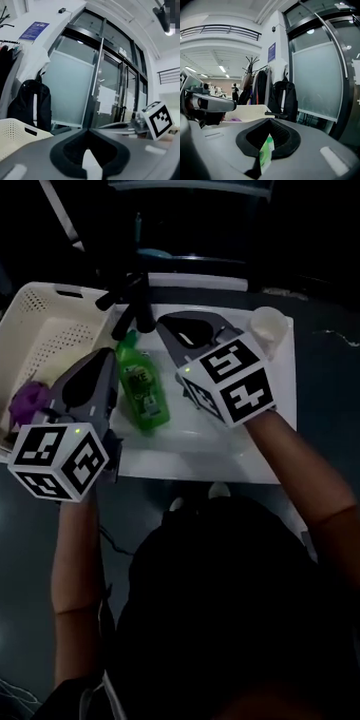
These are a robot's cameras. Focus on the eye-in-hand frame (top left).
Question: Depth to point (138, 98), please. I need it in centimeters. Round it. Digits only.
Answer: 184

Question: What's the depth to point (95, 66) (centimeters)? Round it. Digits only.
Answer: 133

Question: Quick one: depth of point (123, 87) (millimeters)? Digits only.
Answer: 1574

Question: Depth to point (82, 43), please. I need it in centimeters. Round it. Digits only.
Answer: 140

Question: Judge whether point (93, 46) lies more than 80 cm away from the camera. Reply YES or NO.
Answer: YES

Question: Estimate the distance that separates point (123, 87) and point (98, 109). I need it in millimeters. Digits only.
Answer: 896

